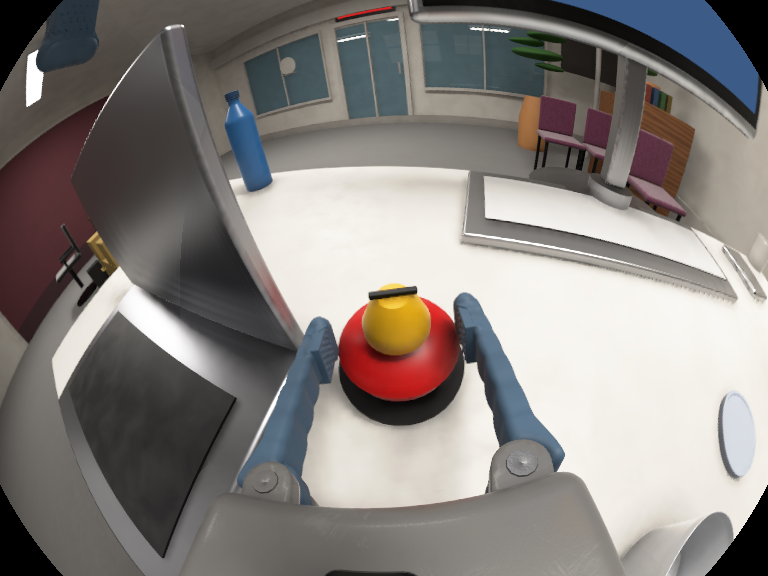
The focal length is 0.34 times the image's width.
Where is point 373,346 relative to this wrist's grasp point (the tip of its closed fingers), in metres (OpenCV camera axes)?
(-0.013, 0.009, -0.017)

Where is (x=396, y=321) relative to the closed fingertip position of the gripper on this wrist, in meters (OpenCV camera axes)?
(0.000, -0.009, -0.032)

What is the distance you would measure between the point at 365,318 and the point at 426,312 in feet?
0.123

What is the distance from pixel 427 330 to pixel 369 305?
0.038m

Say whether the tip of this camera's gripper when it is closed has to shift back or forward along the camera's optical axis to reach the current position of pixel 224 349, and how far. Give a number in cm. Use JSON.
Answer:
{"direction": "forward", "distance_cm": 4.6}

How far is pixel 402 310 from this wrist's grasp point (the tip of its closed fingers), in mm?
36

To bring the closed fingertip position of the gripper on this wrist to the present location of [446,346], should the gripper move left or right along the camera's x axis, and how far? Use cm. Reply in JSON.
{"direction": "right", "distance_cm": 3.5}

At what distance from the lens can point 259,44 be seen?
358.0 centimetres

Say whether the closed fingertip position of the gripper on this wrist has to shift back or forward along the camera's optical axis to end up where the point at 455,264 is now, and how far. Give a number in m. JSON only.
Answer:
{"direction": "forward", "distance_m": 0.117}

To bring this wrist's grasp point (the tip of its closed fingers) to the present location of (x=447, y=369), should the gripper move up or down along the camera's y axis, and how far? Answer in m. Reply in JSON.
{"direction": "down", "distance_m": 0.025}

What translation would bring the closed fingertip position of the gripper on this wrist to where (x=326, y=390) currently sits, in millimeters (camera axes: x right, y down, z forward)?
(-54, 58, 27)

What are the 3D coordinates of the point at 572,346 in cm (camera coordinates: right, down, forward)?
(17.8, 5.5, 19.7)

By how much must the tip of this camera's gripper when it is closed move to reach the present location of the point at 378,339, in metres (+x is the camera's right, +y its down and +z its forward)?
(-0.010, 0.003, -0.024)

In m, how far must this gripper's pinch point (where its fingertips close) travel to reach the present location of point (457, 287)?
0.119

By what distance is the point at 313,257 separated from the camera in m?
0.331

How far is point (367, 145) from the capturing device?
10.912 ft

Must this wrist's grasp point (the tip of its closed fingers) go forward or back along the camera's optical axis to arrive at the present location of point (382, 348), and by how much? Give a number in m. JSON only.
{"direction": "back", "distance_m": 0.022}

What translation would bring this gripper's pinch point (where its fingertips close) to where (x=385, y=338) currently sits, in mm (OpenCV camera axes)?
(-6, 2, -27)

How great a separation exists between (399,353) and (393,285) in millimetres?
41

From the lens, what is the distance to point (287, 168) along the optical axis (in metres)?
3.049
